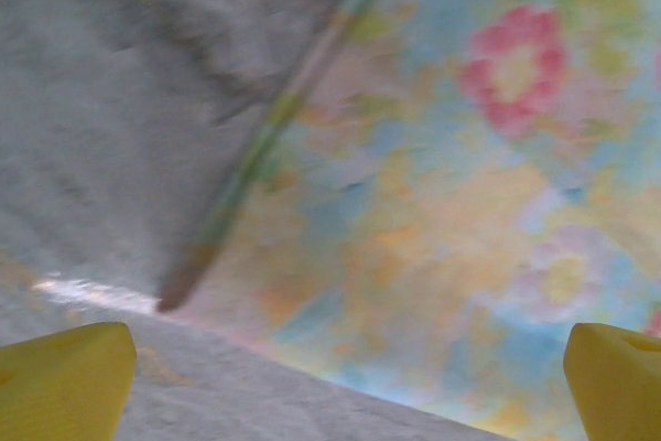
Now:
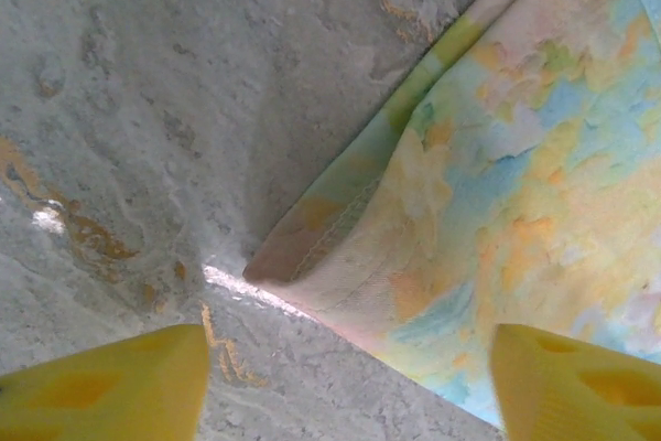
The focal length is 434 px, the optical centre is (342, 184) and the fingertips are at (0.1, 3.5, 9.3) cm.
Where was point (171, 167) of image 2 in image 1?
[69, 214]
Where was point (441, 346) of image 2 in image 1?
[321, 341]
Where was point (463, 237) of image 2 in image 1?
[325, 253]
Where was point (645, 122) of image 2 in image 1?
[463, 138]
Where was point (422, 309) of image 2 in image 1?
[292, 314]
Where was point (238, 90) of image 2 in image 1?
[111, 153]
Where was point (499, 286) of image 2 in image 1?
[373, 285]
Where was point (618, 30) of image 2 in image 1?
[412, 77]
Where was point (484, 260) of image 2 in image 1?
[352, 268]
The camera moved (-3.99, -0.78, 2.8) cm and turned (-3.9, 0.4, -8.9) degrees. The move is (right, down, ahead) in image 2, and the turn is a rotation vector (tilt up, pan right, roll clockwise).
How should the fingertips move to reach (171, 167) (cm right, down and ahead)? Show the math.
Same point in image 1: (69, 214)
Lens distortion: small
Corrected for the turn = (69, 214) rotated by (3.9, -0.4, 8.9) degrees = (65, 142)
Shift in x = 65 - 171 = -106 px
Pixels from centre = 65 - 342 = -277 px
Depth = (focal length * move right - pixels from centre * move ahead) / shift = (434 * (-3.99) - (-277) * 2.8) / (-106) = (-1731.66 - (-775.6)) / (-106) = -956.06 / (-106) = 9.0 cm
Right of the camera = (x - centre x) * depth / focal length = (171 - 342) * 9.0 / 434 = -3.5 cm
Down from the camera = (y - centre y) * depth / focal length = (167 - 184) * 9.0 / 434 = -0.4 cm
From the fingertips = (right, down, depth) - fingertips = (-3.5, -0.4, 9.0) - (0.1, 3.5, 9.3) = (-3.6, -3.9, -0.3) cm
Between the fingers? no
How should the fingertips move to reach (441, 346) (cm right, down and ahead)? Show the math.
Same point in image 1: (321, 341)
Lens distortion: small
Corrected for the turn = (321, 341) rotated by (3.9, -0.4, 8.9) degrees = (297, 303)
Shift in x = 297 - 441 = -144 px
Pixels from centre = 297 - 342 = -45 px
Depth = (focal length * move right - pixels from centre * move ahead) / shift = (434 * (-3.99) - (-45) * 2.8) / (-144) = (-1731.66 - (-126)) / (-144) = -1605.66 / (-144) = 11.2 cm
Right of the camera = (x - centre x) * depth / focal length = (441 - 342) * 11.2 / 434 = 2.6 cm
Down from the camera = (y - centre y) * depth / focal length = (346 - 184) * 11.2 / 434 = 4.2 cm
From the fingertips = (right, down, depth) - fingertips = (2.6, 4.2, 11.2) - (0.1, 3.5, 9.3) = (2.5, 0.7, 1.9) cm
Between the fingers? maybe
